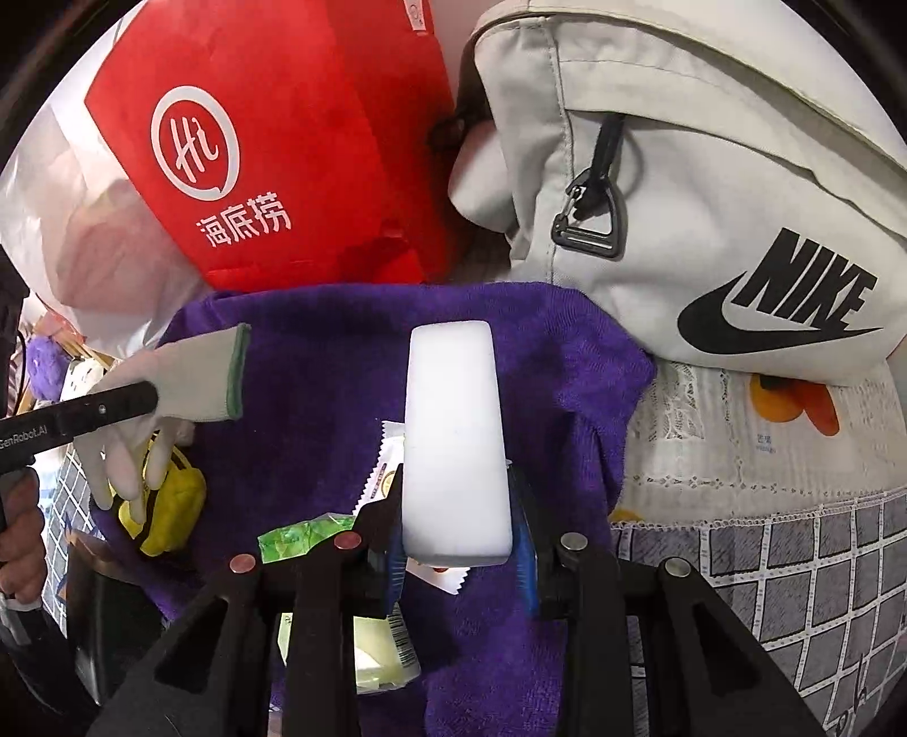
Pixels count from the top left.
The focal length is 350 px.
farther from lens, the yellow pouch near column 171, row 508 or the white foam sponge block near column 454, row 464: the yellow pouch
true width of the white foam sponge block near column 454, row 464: 3.0cm
